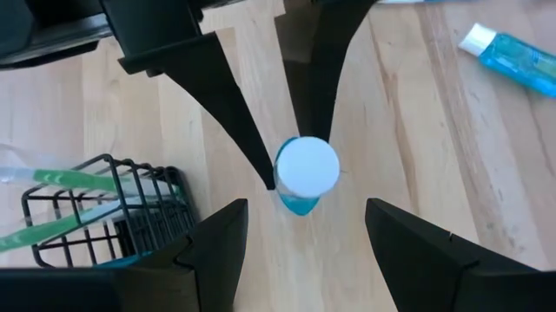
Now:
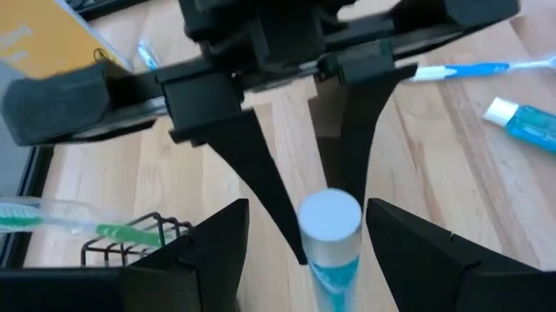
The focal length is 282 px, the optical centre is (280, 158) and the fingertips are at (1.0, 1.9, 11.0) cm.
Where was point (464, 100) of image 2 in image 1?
[442, 28]
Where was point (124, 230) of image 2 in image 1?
[70, 175]
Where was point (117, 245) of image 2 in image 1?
[66, 192]
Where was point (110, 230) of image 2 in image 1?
[52, 176]
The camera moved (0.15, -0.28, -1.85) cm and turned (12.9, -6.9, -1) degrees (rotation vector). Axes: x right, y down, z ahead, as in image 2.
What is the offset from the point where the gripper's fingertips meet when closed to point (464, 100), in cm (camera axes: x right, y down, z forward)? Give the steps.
Match in image 1: (442, 28)
Lens distortion: small
With the camera's turn undone = (442, 28) rotated by (-12.9, 6.9, 1) degrees = (478, 95)
Disparity in x = 478 − 464 = 14 px
Pixels from centre = 478 − 280 = 198 px
Depth = (focal length × move right − pixels from centre × move ahead) ÷ disparity = (282 × 0.15 − 198 × (-1.85)) ÷ 14 = (42.3 − (-366.3)) ÷ 14 = 408.6 ÷ 14 = 29.2 cm
Right of the camera ≈ 19.3 cm
Down from the camera ≈ -6.0 cm
From the fingertips = (right, down, depth) − fingertips = (19.3, -6.0, 29.2) − (1.0, 1.9, 11.0) = (18.3, -7.9, 18.2) cm
Between the fingers? no
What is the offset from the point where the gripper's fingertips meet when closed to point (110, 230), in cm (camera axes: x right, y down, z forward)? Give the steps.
Match in image 1: (52, 176)
Lens distortion: small
With the camera's turn undone = (52, 176) rotated by (-12.9, 6.9, 1) degrees = (96, 234)
Disparity in x = 96 − 110 = -14 px
Pixels from centre = 96 − 280 = -184 px
Depth = (focal length × move right − pixels from centre × move ahead) ÷ disparity = (282 × 0.15 − (-184) × (-1.85)) ÷ (-14) = (42.3 − 340.4) ÷ (-14) = -298.1 ÷ (-14) = 21.3 cm
Right of the camera = (x − centre x) × depth ÷ focal length = (110 − 280) × 21.3 ÷ 282 = -12.8 cm
Down from the camera = (y − centre y) × depth ÷ focal length = (230 − 158) × 21.3 ÷ 282 = 5.4 cm
From the fingertips = (right, down, depth) − fingertips = (-12.8, 5.4, 21.3) − (1.0, 1.9, 11.0) = (-13.8, 3.5, 10.3) cm
Between the fingers? no
